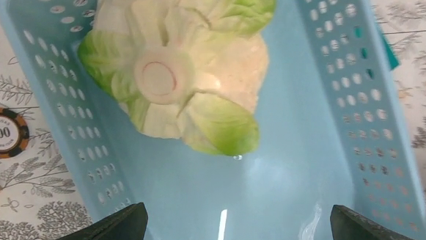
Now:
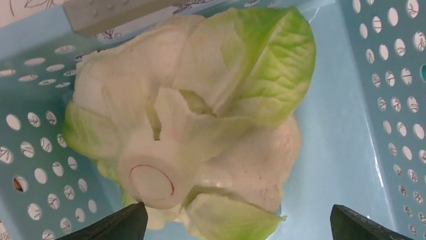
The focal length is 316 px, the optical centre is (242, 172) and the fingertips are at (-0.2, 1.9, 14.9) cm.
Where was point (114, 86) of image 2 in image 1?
[135, 5]
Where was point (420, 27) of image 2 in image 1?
out of view
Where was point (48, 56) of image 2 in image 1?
out of view
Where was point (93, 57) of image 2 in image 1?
out of view
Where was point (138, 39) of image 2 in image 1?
out of view
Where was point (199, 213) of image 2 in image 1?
[195, 108]
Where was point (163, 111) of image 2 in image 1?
[170, 25]
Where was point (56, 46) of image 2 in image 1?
out of view
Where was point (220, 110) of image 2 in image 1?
[213, 21]
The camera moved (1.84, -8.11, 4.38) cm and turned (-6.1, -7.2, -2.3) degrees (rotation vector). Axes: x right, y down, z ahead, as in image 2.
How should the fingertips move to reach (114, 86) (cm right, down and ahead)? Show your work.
Same point in image 1: (135, 5)
Lens distortion: small
Corrected for the turn = (135, 5) rotated by (6.1, 7.2, 2.3) degrees = (180, -38)
Disparity in y = -38 - 86 = -124 px
Pixels from centre = -38 - 172 = -210 px
Depth = (focal length * move down - pixels from centre * move ahead) / disparity = (316 * (-8.11) - (-210) * 4.38) / (-124) = (-2562.76 - (-919.8)) / (-124) = -1642.96 / (-124) = 13.2 cm
Right of the camera = (x - centre x) * depth / focal length = (114 - 242) * 13.2 / 316 = -5.3 cm
Down from the camera = (y - centre y) * depth / focal length = (86 - 172) * 13.2 / 316 = -3.6 cm
Offset = (right, down, depth) - fingertips = (-5.3, -3.6, 13.2) - (-0.2, 1.9, 14.9) = (-5.1, -5.5, -1.7) cm
If I closed now, would that point be between the fingertips? no
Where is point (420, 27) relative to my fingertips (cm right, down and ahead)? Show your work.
Same point in image 1: out of view, so can't triangulate
Depth by eye ≈ 14.3 cm
Right of the camera = (x - centre x) * depth / focal length = (420 - 242) * 14.3 / 316 = 8.1 cm
Down from the camera = (y - centre y) * depth / focal length = (27 - 172) * 14.3 / 316 = -6.6 cm
Offset = (right, down, depth) - fingertips = (8.1, -6.6, 14.3) - (-0.2, 1.9, 14.9) = (8.3, -8.5, -0.6) cm
If I closed now, would that point be between the fingertips? no
